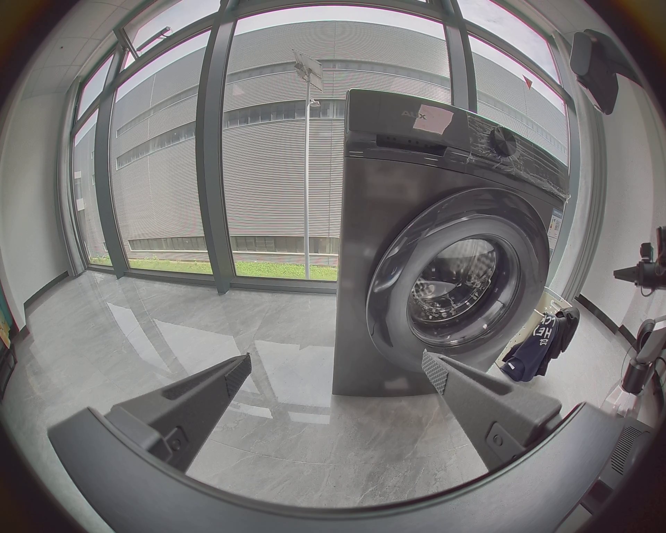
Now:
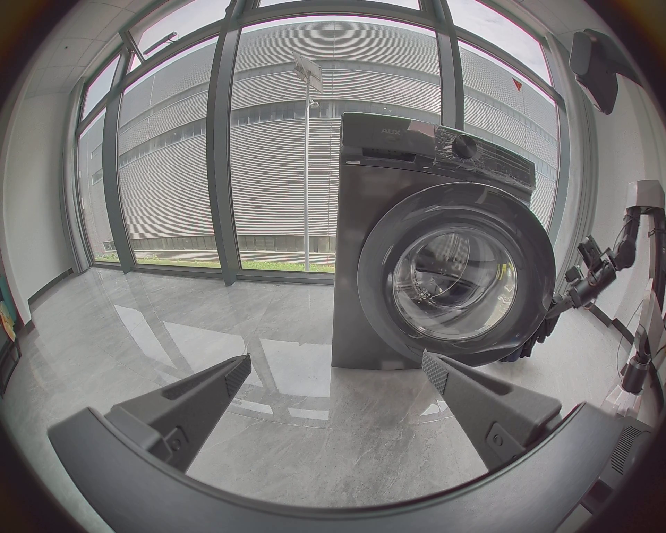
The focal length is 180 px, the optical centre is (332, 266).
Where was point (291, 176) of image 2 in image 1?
[290, 177]
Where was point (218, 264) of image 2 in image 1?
[210, 271]
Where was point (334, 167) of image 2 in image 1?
[336, 167]
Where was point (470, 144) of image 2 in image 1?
[509, 140]
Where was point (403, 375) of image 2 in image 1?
[412, 401]
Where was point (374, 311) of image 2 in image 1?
[385, 342]
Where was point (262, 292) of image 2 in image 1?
[257, 302]
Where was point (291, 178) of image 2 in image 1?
[291, 179]
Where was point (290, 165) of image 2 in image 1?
[290, 166]
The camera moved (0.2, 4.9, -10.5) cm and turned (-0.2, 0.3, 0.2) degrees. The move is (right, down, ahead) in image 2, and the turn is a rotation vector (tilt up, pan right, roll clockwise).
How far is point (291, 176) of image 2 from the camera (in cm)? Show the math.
In image 1: (290, 177)
Lens distortion: too large to triangulate
Depth by eye ≈ 108.0 cm
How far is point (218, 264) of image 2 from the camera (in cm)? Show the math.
In image 1: (210, 271)
Lens distortion: too large to triangulate
Depth by eye ≈ 136.8 cm
